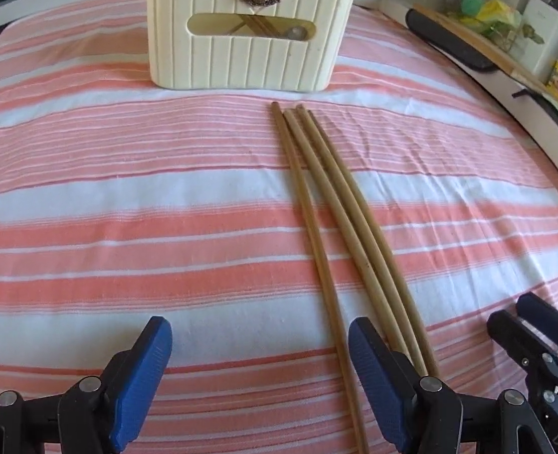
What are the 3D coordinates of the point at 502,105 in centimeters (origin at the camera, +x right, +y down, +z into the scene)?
(38.8, -21.2, 40.0)

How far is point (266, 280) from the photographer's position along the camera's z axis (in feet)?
0.455

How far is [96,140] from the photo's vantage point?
175 millimetres

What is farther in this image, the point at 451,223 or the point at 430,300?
the point at 451,223

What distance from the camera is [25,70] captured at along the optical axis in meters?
0.224

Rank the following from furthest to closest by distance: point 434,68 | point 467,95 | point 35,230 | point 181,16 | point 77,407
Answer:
point 434,68, point 467,95, point 181,16, point 35,230, point 77,407

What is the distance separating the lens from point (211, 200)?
0.162 metres

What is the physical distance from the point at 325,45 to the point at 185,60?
111 millimetres

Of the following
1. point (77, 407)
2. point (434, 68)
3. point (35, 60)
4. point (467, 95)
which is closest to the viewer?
point (77, 407)

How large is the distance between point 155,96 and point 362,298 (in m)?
0.206

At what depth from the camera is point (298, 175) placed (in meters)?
0.182

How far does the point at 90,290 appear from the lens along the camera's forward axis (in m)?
0.119

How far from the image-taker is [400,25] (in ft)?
1.857

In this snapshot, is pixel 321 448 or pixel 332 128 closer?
pixel 321 448

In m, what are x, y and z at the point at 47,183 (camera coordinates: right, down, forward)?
(-0.138, -0.028, 0.147)

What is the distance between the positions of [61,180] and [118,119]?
6.4cm

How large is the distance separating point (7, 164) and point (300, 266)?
0.677ft

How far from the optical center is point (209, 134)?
193 mm

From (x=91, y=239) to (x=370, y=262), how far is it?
143 mm

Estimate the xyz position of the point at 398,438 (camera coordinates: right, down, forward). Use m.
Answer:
(0.032, 0.054, 0.062)

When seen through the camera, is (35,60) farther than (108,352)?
Yes

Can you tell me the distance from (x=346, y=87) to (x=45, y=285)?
0.286 m

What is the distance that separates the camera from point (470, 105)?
0.344 metres
